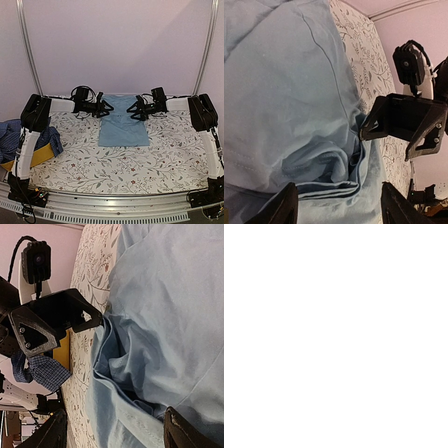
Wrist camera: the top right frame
Give the along-axis distance from the fingertip plane to the T-shirt seen at 285,93. Give it in millimeters.

About 77 mm.

How far must I translate sideways so my jaws align with the T-shirt seen at 285,93? Give it in millimeters.

Left: 53 mm.

Determine the vertical component, in the gripper camera image, of the T-shirt seen at 285,93's offset from the gripper's pointing line. Give it in millimeters.

Up: 38 mm.

